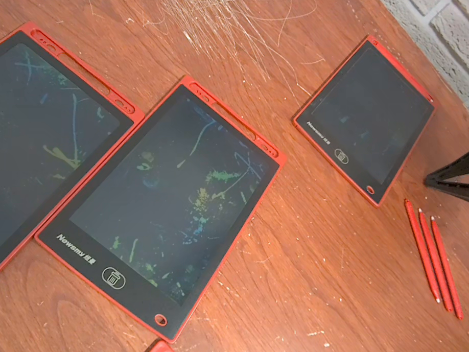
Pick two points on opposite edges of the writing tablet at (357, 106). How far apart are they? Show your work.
Real size: about 14.2 cm
Endpoints: (328, 78), (408, 153)
Size in the image = sqrt((408 - 328)^2 + (153 - 78)^2) = 110 px
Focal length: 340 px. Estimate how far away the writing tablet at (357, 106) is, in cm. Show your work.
Distance from the camera = focal length * real size / size in the image = 340 * 14.2 / 110 = 43.9 cm
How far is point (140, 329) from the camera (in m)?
0.29
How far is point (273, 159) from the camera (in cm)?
38.3
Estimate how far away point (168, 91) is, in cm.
36.7
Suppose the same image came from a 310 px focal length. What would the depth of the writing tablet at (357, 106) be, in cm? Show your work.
Distance from the camera = focal length * real size / size in the image = 310 * 14.2 / 110 = 40.0 cm
